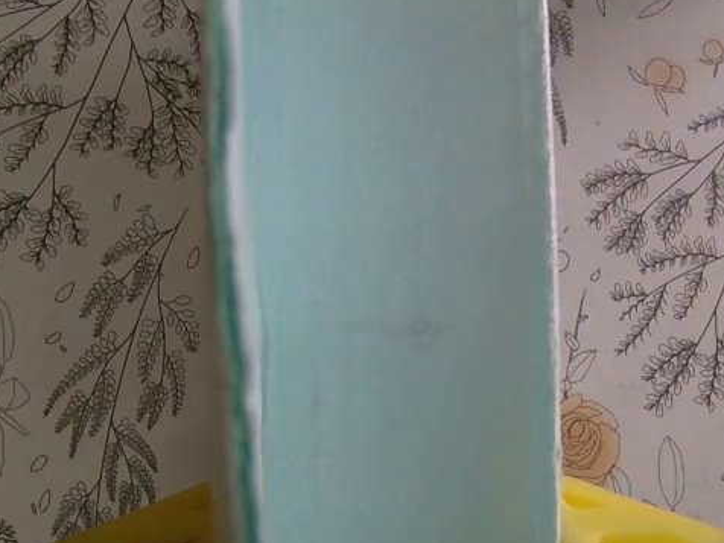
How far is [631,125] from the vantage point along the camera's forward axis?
0.599 feet

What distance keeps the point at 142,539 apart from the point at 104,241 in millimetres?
119

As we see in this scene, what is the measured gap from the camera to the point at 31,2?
0.179m

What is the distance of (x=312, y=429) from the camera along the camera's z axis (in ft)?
0.210

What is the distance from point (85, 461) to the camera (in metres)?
0.166

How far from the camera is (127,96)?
17.7 centimetres

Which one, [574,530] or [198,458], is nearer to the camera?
[574,530]

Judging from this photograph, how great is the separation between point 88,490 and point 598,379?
0.150 metres

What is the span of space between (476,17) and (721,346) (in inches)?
6.10

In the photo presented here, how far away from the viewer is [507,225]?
0.068m

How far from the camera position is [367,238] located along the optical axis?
6.6 cm

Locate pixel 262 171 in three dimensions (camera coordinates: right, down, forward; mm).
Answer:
(-11, -11, 66)

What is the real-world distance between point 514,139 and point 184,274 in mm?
126

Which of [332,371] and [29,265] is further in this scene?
[29,265]

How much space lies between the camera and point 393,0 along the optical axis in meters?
0.068

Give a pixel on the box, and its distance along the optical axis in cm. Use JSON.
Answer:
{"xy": [391, 269], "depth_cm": 6.6}

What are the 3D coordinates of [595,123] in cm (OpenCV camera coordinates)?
(7.3, -4.6, 18.2)
